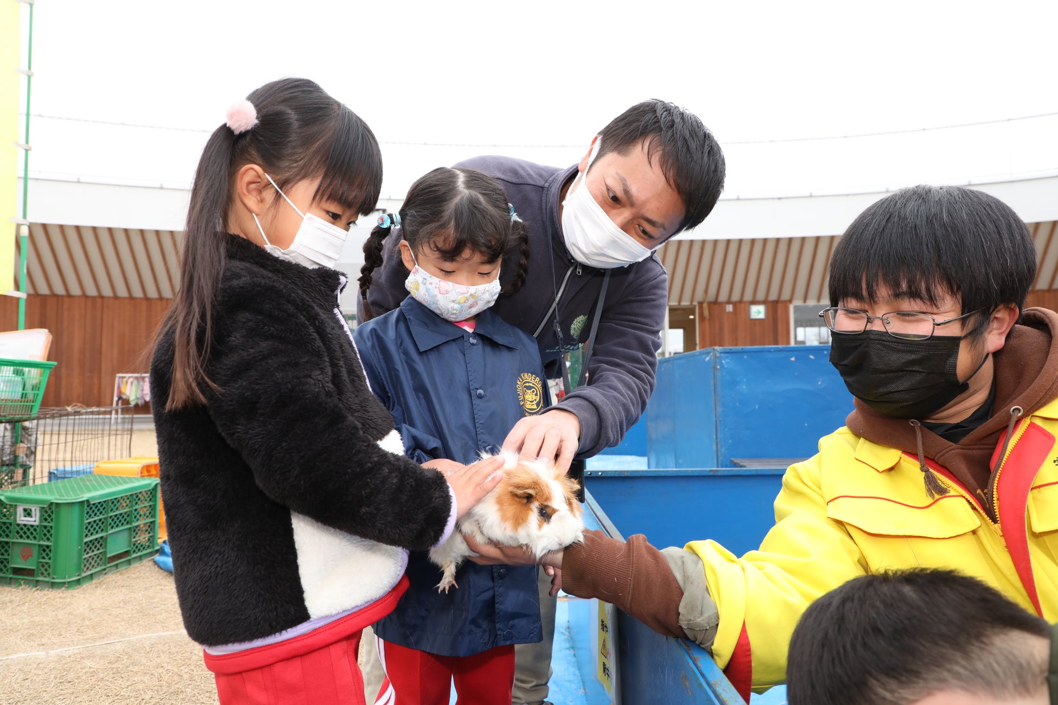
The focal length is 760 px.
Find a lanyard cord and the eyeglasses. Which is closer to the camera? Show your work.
Lanyard cord: at (559, 325), depth ≈ 106.6 cm
Eyeglasses: at (888, 319), depth ≈ 75.5 cm
Compare the depths: 75.5 < 106.6
Closer: eyeglasses
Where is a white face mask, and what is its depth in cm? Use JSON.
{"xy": [596, 228], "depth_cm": 100.0}
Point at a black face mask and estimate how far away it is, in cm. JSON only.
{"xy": [899, 371], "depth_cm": 74.9}
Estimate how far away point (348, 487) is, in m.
0.63
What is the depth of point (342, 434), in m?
0.64
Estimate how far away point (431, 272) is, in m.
0.93
